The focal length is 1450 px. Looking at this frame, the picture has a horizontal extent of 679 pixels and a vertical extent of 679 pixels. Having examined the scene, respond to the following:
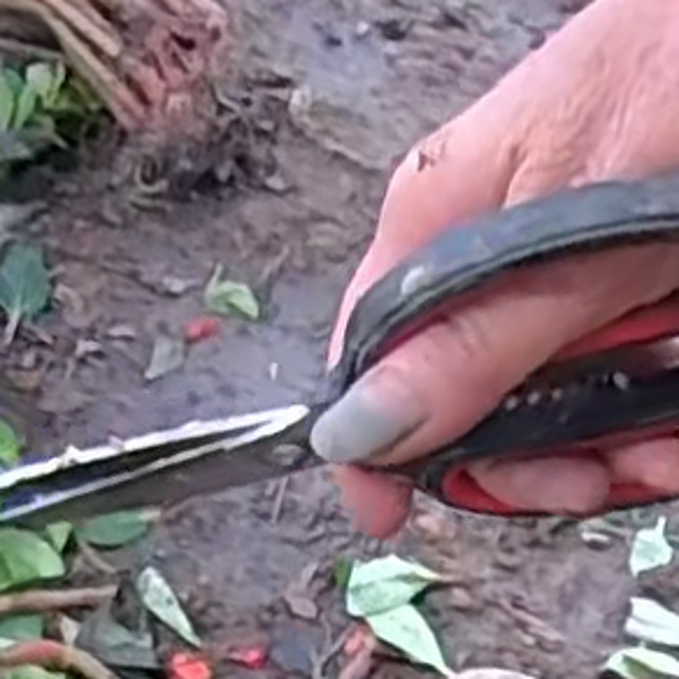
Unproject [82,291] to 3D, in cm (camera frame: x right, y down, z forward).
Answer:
(-13.8, -2.6, 77.8)

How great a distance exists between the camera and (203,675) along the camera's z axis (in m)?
0.634

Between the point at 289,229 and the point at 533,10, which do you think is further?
the point at 533,10

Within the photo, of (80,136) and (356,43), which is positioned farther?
(356,43)

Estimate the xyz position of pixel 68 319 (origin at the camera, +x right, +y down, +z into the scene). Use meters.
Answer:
(-0.143, -0.011, 0.764)

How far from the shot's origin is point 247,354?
2.533ft

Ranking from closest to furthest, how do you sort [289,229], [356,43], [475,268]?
[475,268] → [289,229] → [356,43]

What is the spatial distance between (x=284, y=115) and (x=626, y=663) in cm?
37.3

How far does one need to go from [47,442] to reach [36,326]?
0.245 ft

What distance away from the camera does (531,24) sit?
101.1 centimetres

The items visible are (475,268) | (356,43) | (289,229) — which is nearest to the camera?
(475,268)

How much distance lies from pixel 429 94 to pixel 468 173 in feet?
2.117

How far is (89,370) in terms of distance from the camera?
2.450 feet

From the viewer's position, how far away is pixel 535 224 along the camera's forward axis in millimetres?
244

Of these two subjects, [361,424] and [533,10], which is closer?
[361,424]

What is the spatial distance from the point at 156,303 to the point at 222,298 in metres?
0.035

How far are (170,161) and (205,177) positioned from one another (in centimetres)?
5.4

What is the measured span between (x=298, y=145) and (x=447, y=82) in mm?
133

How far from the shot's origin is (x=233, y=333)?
779mm

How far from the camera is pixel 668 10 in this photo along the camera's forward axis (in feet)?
0.824

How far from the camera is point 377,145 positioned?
827mm

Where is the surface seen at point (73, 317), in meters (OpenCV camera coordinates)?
(-0.141, -0.012, 0.766)

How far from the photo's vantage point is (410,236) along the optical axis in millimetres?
278
